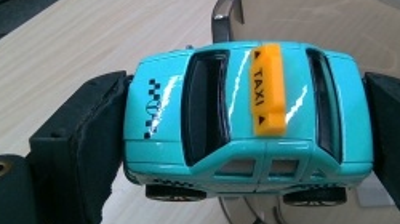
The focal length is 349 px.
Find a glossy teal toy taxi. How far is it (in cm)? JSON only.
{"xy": [245, 115], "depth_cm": 6.7}
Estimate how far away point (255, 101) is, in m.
0.066
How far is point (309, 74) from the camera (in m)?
0.071
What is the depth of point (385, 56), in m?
0.266
